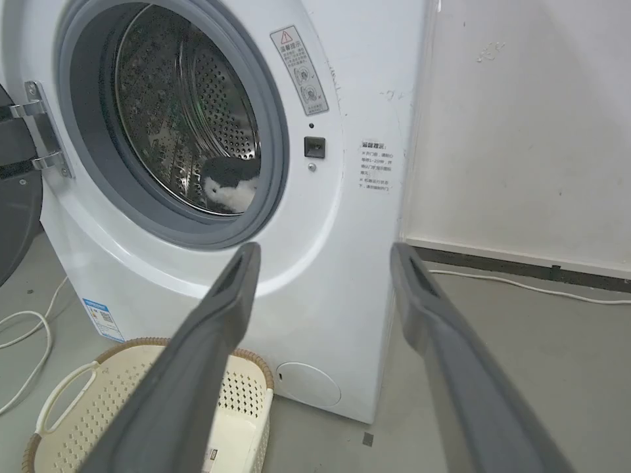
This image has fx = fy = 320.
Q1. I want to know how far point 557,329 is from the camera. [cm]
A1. Somewhere near 71.0 cm.

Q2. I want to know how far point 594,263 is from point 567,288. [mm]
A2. Straight line: 87 mm.

